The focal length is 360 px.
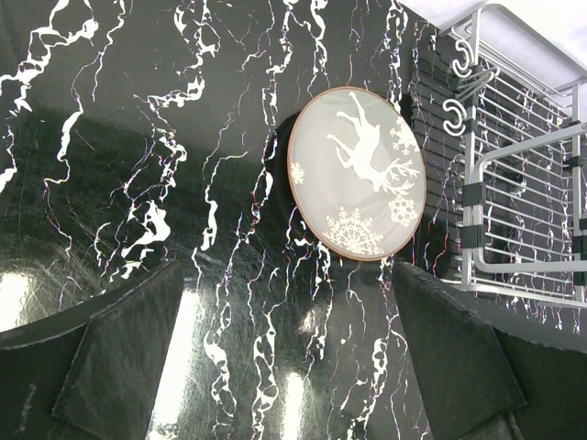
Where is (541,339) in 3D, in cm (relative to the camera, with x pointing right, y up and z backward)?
(4.8, -2.2, -6.8)

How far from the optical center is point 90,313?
8.8 centimetres

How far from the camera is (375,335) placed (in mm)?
459

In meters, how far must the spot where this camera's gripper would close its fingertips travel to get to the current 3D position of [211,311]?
0.24

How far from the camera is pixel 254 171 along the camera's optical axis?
39.9cm

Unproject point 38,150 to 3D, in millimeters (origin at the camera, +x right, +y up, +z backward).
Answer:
(-220, 62, -302)

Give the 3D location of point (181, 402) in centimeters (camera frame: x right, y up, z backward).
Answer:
(-10.8, -17.1, -33.8)

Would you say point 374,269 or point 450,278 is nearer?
point 374,269

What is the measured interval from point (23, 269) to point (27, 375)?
0.946ft

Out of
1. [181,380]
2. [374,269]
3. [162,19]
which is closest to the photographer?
[181,380]

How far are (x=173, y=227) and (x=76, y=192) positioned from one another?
0.292ft

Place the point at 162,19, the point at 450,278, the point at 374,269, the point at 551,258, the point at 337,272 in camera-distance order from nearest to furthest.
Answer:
1. the point at 162,19
2. the point at 337,272
3. the point at 374,269
4. the point at 450,278
5. the point at 551,258

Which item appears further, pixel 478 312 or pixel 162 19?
pixel 162 19

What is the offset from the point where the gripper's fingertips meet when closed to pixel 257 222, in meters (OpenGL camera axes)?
(-0.039, 0.020, -0.245)

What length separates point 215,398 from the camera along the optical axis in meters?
0.35

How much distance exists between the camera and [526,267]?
394 millimetres

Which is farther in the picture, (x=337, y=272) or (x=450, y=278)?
(x=450, y=278)

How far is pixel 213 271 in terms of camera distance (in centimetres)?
36.6

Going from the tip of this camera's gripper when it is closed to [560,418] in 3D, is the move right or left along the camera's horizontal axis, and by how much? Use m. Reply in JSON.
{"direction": "right", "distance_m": 0.048}

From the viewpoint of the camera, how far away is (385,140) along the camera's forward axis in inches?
18.60

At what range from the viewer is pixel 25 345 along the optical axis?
6.2 cm

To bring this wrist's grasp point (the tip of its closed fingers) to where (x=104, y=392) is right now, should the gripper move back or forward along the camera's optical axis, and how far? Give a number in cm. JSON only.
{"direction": "back", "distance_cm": 6.3}

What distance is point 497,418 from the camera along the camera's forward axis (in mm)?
75

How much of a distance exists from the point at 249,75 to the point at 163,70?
0.10 meters

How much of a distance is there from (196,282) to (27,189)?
165mm

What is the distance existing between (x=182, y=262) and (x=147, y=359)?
24.9 cm

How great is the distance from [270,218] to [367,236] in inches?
4.90
